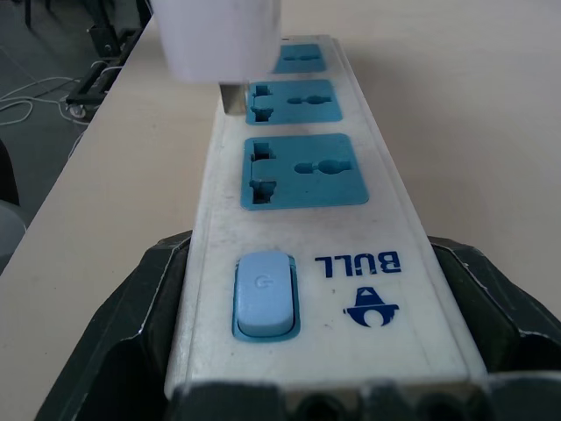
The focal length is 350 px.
Less than 40 mm from the camera: is that where the pale blue switch at pixel x=264, y=294 is?

no

How far is the power strip at pixel x=302, y=180 located from the point at x=224, y=305 (mm)? Answer in a sentence.

Between the power strip at pixel x=302, y=180 and the point at x=224, y=305, the distance is 39 mm.

Which of the power strip at pixel x=302, y=180 or the point at x=215, y=43 is the shorter distance from the camera? Answer in a sentence.

Between the power strip at pixel x=302, y=180 and the point at x=215, y=43, the one closer to the camera is the point at x=215, y=43.

what depth is the charger at pixel x=220, y=39 at
Answer in mm. Answer in a sentence.

From the look of it, the charger at pixel x=220, y=39 is 60 mm from the camera.

